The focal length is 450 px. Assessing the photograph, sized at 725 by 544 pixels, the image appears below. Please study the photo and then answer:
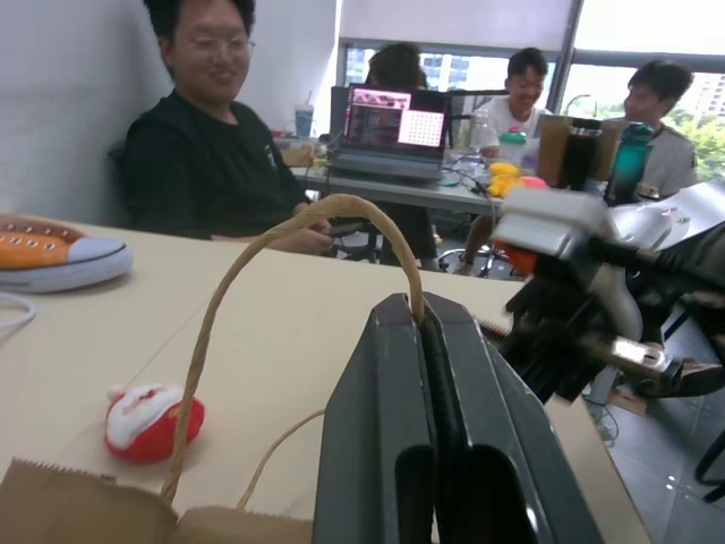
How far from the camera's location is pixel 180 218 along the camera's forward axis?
842 millimetres

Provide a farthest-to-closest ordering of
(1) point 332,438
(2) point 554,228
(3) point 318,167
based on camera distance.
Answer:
1. (3) point 318,167
2. (2) point 554,228
3. (1) point 332,438

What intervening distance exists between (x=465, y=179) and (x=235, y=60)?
0.700 metres

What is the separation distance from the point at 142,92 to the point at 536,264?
1002 millimetres

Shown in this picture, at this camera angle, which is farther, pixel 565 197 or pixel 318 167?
pixel 318 167

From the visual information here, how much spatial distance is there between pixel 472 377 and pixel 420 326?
0.065 feet

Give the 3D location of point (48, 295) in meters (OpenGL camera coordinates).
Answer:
(-0.346, -0.023, -0.486)

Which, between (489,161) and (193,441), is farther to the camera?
(489,161)

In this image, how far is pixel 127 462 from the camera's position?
0.301m

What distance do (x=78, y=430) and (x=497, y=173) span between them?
45.16 inches

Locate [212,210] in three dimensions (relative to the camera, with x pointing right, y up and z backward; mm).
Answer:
(-314, 136, -935)

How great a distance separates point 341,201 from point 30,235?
1.825ft

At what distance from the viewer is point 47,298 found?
1.571 feet

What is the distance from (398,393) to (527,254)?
140 millimetres

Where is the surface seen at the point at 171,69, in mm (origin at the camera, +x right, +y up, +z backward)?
(-380, 409, -879)

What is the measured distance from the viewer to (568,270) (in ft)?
0.593

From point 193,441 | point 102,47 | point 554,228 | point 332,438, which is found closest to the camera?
point 332,438

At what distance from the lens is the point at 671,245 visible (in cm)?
23.9

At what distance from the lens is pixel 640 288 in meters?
0.234

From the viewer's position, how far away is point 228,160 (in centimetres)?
95.1

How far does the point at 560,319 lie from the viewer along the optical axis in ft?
0.690

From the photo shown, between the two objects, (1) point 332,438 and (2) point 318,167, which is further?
(2) point 318,167

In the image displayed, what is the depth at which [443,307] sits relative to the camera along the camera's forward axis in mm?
85
